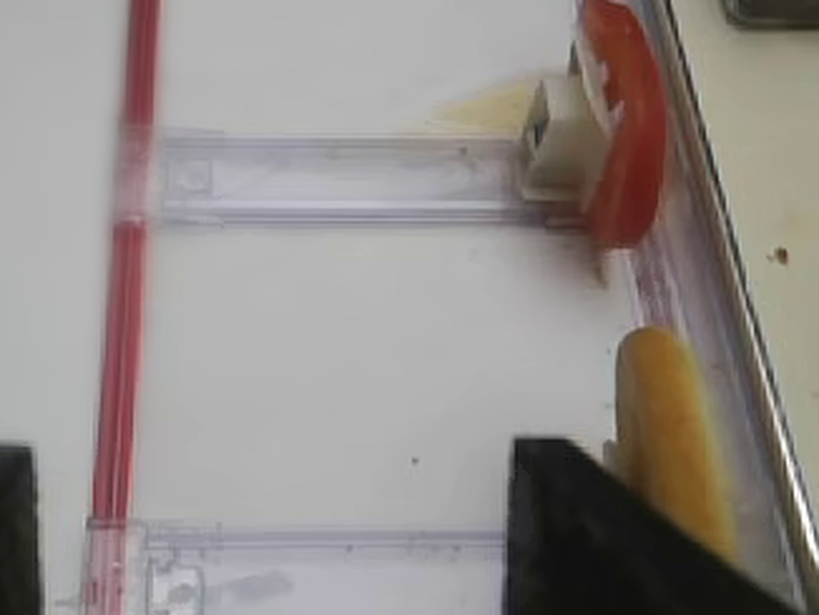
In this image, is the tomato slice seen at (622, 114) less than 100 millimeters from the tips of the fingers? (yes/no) no
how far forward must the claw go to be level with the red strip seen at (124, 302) 239 millimeters
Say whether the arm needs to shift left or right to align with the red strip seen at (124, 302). left
